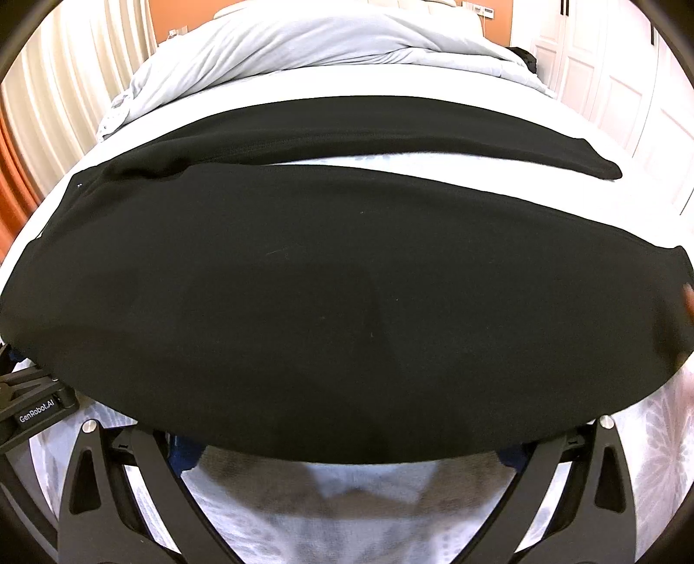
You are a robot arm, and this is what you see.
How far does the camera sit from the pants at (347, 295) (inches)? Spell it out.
five inches
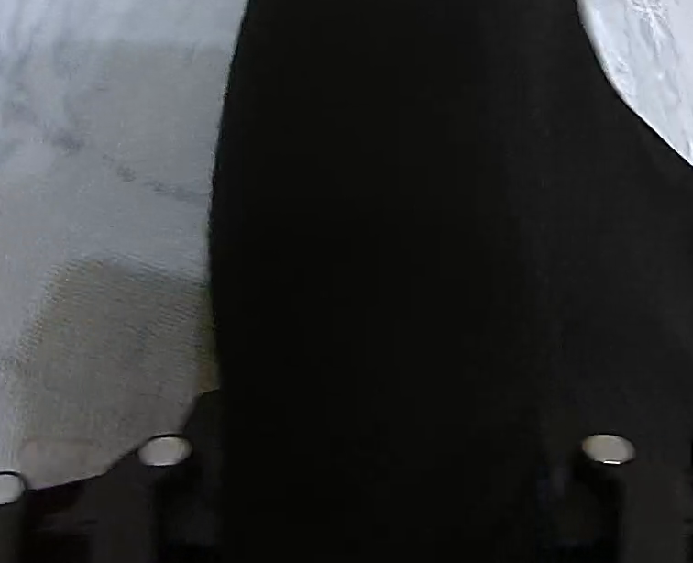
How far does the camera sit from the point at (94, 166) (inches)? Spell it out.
four inches
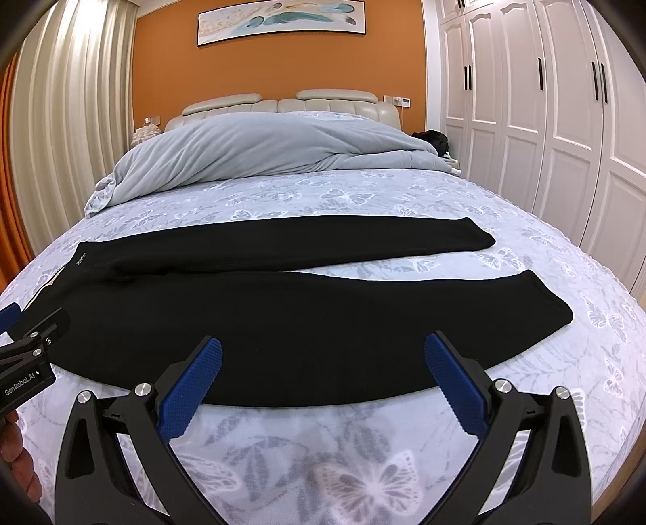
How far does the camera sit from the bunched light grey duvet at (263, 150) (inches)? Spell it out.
thirty-three inches
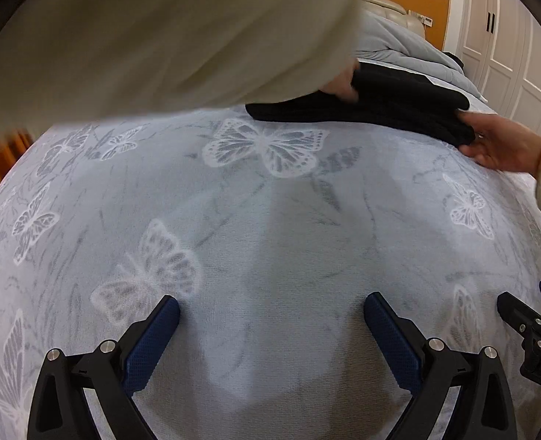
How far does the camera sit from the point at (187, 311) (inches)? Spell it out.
four inches
